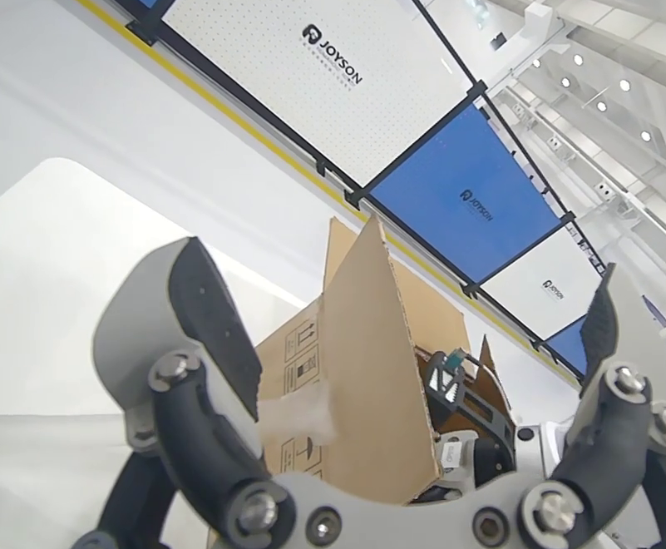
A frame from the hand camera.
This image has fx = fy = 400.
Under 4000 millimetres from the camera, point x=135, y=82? yes
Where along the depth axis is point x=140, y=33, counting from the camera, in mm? Depth: 2060 millimetres.
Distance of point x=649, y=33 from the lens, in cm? Looks like 674.6 centimetres.
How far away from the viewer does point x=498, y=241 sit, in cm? That's 313.7 centimetres.
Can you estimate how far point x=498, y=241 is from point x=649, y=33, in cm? 788.9 centimetres or so.
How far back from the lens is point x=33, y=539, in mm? Looks like 307 millimetres.
